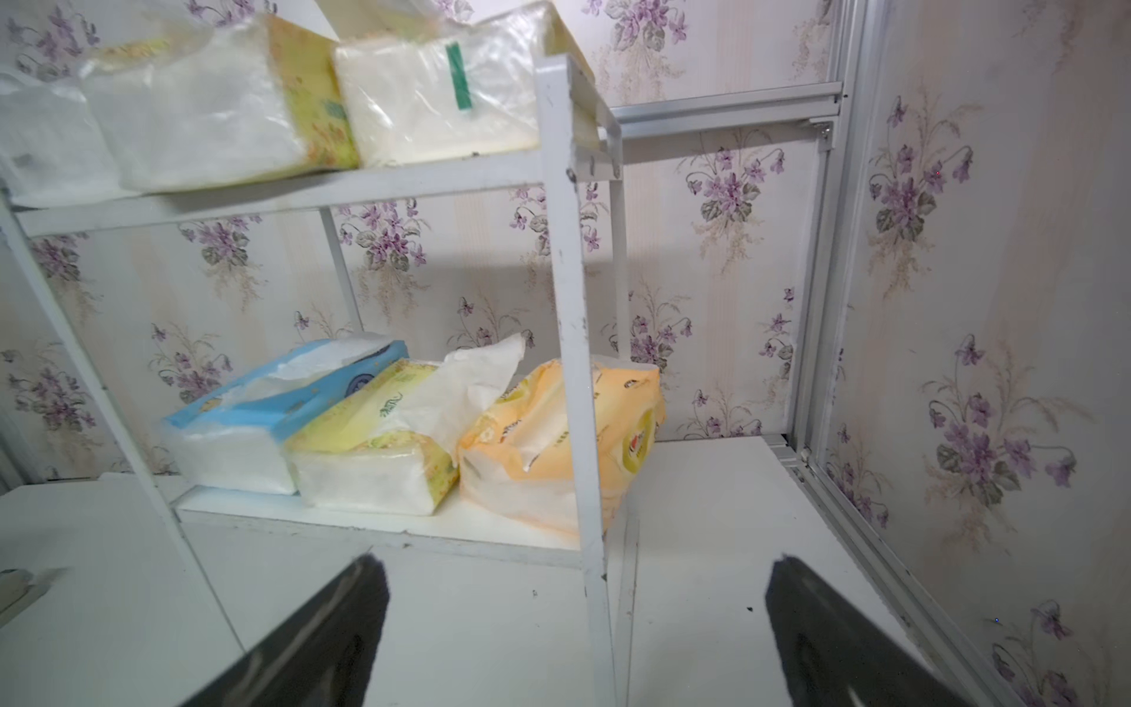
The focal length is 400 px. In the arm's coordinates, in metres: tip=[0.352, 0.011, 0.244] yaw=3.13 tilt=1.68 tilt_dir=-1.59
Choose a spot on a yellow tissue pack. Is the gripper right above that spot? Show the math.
Yellow tissue pack: at (516, 458)
Where the gripper would land: below the picture
Error right in the picture: about -0.034 m
Error up in the picture: about 0.113 m
Picture right, in the arm's axes = (cos(yaw), sin(yaw)) = (cos(3.13), sin(3.13)) = (-1.000, 0.012)
Picture up, in the arm's axes = (-sin(yaw), cos(yaw)) = (-0.012, -1.000)
Move = error right * picture right + error up * picture up = -0.034 * (-1.000, 0.012) + 0.113 * (-0.012, -1.000) = (0.033, -0.113) m
Target = tip + move = (0.352, 0.011) + (0.033, -0.113) = (0.385, -0.102) m
Distance to move = sqrt(0.033^2 + (-0.113)^2) = 0.118 m
Lined up (within 0.02 m)? 0.118 >= 0.02, so no
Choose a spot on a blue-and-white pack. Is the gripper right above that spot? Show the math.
Blue-and-white pack: at (225, 438)
Where the gripper would land: below the picture
Error right in the picture: about -0.215 m
Error up in the picture: about 0.136 m
Picture right, in the arm's axes = (cos(yaw), sin(yaw)) = (cos(3.13), sin(3.13)) = (-1.000, 0.012)
Picture up, in the arm's axes = (-sin(yaw), cos(yaw)) = (-0.012, -1.000)
Move = error right * picture right + error up * picture up = -0.215 * (-1.000, 0.012) + 0.136 * (-0.012, -1.000) = (0.213, -0.139) m
Target = tip + move = (0.352, 0.011) + (0.213, -0.139) = (0.565, -0.128) m
Distance to move = sqrt(0.213^2 + (-0.139)^2) = 0.254 m
Lined up (within 0.02 m)? 0.254 >= 0.02, so no
